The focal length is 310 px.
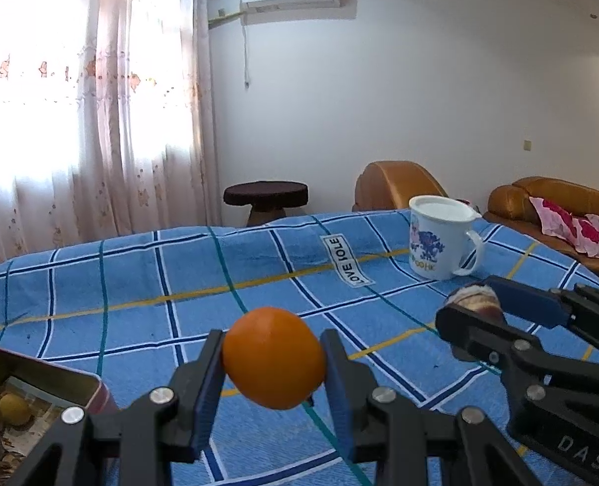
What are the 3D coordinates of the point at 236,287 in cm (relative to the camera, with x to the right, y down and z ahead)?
(-7.5, 5.3, 35.2)

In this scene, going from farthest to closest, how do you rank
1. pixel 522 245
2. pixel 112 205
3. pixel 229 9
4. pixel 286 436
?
pixel 229 9 > pixel 112 205 > pixel 522 245 > pixel 286 436

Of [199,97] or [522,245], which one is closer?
[522,245]

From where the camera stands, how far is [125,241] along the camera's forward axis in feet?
1.153

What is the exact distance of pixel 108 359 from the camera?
0.223 meters

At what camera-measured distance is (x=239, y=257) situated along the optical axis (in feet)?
1.220

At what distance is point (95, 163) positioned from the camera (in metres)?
1.083

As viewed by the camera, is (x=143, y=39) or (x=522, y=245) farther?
(x=143, y=39)

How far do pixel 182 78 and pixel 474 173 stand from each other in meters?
2.466

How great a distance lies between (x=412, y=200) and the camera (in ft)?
1.331

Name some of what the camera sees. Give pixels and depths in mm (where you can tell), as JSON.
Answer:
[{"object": "blue checked cloth", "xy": [132, 298], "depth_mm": 312}, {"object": "pink flowered cushion", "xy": [577, 230]}, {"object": "open metal tin", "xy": [48, 366], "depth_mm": 147}]

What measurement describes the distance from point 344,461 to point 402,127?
252.7 cm

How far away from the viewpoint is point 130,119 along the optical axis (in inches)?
52.94

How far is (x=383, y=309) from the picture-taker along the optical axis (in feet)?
1.042

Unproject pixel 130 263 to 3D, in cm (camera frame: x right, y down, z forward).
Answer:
(-20.7, 2.3, 33.2)

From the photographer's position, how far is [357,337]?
0.272 meters

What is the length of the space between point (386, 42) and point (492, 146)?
125.8 centimetres

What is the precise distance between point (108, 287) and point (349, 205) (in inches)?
92.12
